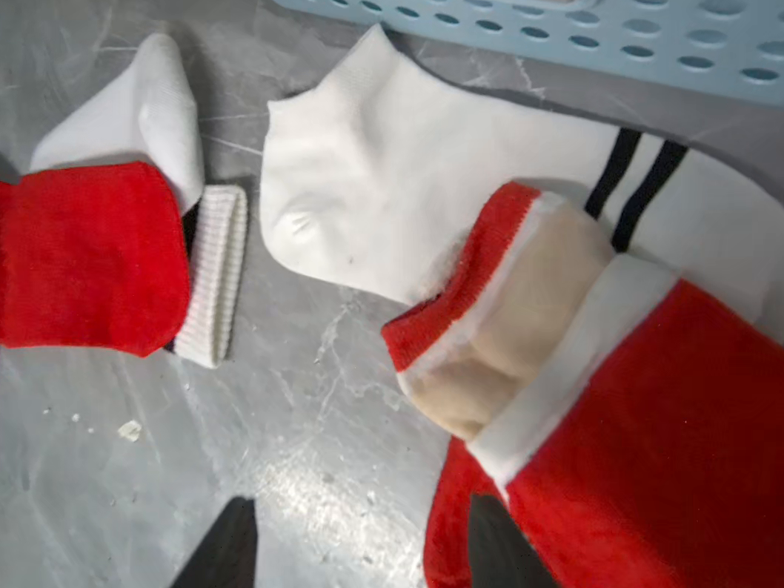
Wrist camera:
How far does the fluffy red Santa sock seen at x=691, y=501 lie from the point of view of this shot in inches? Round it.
roughly 5 inches

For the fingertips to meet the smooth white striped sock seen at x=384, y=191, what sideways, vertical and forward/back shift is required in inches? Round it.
right 1 inch; up 1 inch; forward 5 inches

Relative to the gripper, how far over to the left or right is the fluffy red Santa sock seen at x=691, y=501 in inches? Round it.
right 3 inches

